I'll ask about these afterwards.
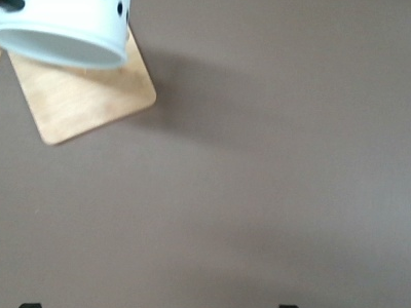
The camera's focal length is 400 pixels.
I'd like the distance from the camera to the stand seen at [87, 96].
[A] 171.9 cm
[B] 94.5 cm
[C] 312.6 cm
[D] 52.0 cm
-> D
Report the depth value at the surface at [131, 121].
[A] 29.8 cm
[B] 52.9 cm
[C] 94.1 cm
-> B
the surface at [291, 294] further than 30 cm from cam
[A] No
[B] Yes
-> B
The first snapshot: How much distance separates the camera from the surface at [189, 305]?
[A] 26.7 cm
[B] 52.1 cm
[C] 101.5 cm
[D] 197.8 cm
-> B
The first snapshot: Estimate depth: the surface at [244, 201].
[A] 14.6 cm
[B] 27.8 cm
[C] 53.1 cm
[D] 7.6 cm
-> C
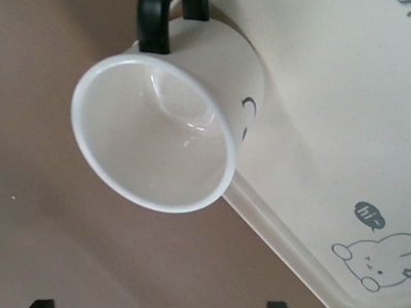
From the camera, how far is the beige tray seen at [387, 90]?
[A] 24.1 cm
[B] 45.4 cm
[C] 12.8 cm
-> A
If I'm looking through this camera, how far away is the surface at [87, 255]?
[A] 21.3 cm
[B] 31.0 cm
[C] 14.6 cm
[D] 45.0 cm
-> D
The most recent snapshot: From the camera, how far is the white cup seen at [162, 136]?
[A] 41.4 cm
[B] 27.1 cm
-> B
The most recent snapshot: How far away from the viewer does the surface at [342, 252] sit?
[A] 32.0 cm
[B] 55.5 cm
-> A
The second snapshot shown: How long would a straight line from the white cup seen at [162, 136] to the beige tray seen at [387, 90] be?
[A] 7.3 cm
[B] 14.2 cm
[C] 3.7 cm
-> B
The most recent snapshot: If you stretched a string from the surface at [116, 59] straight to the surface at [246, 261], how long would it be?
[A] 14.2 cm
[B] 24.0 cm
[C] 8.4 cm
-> B
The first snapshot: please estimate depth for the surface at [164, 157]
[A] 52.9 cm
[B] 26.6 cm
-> A
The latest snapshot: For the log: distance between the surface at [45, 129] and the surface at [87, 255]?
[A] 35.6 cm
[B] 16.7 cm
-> B
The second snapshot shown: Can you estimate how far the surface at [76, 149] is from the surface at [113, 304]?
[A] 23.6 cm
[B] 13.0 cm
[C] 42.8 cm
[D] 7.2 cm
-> A
